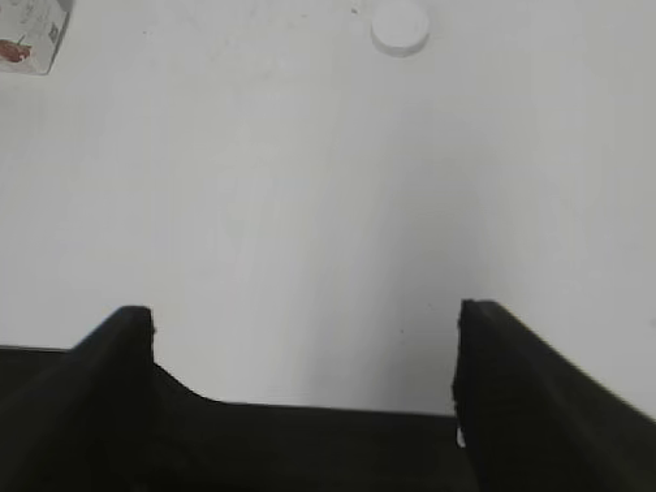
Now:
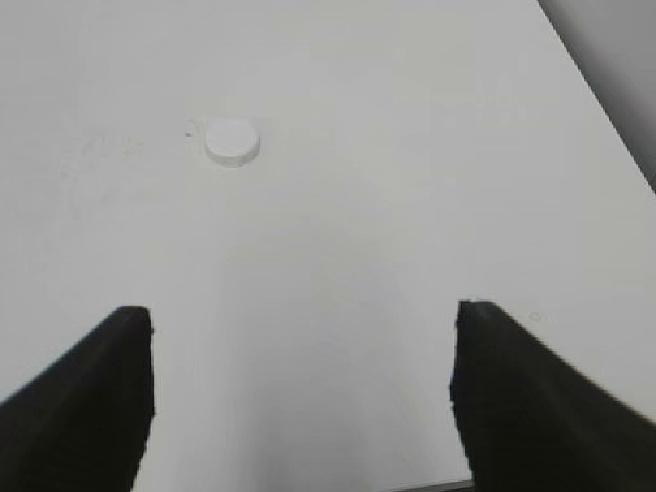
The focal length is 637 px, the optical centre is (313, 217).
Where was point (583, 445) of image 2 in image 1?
on the gripper
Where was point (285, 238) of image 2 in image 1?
[437, 150]
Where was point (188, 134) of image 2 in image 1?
[354, 12]
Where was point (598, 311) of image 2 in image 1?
out of view
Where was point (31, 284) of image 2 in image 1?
[192, 154]
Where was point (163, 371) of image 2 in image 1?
[302, 263]
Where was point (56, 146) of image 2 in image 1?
[223, 6]
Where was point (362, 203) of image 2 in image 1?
[525, 123]
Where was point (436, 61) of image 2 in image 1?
out of view
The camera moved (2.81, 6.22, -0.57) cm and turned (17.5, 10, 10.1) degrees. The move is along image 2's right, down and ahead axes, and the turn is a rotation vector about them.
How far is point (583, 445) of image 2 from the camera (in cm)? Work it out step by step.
Same point in image 1: it moves with the camera, so can't triangulate
Depth ≈ 7.4 cm
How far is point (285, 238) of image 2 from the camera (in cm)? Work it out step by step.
Same point in image 1: (437, 150)
Lens distortion: small
Corrected for the turn = (437, 150) rotated by (-17.5, -10, -10.1) degrees = (328, 335)
Disparity in y = 335 - 238 = 97 px
Pixels from centre = 335 - 217 = 118 px
Depth = (focal length · move down - pixels from centre · move ahead) / disparity = (637 · 6.22 - 118 · (-0.57)) / 97 = (3962.14 - (-67.26)) / 97 = 4029.4 / 97 = 41.5 cm
